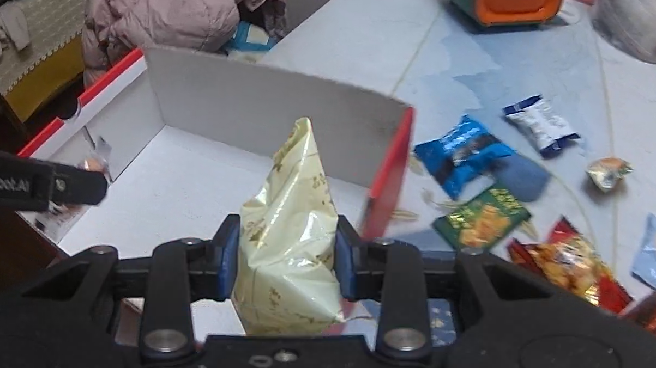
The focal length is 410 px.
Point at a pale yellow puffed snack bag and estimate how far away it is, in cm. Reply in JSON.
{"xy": [288, 292], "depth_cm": 11.0}
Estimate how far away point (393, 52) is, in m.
0.540
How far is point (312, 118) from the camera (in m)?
0.349
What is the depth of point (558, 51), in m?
0.521
